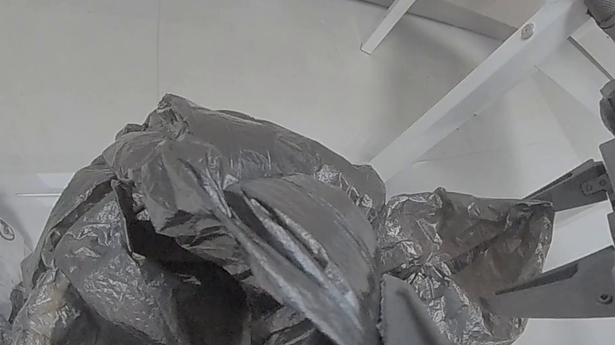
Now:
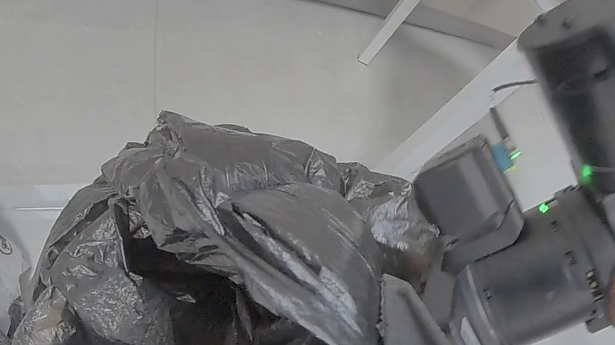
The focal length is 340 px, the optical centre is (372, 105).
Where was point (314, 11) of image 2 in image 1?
[317, 0]
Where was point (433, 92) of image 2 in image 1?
[435, 83]
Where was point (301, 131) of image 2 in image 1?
[304, 119]
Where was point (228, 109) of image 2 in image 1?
[230, 96]
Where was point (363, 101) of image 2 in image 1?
[366, 90]
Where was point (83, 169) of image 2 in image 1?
[85, 155]
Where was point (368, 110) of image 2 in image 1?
[370, 99]
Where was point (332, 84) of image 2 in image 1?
[335, 73]
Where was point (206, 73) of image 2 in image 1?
[209, 60]
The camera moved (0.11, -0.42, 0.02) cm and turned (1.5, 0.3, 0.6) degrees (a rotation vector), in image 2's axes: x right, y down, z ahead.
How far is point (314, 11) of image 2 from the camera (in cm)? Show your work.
Same point in image 1: (317, 0)
Lens distortion: small
Without the rotation = (317, 0) rotated by (-1.5, -0.3, -0.6) degrees = (315, 10)
Shift in x = 315 - 314 = 1 px, too small to triangulate
Depth ~ 76.4 cm
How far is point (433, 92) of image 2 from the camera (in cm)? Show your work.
Same point in image 1: (435, 83)
Lens distortion: small
Without the rotation = (435, 83) rotated by (-1.5, -0.3, -0.6) degrees = (433, 91)
Shift in y = 91 - 92 = -1 px, too small to triangulate
Depth ~ 85.4 cm
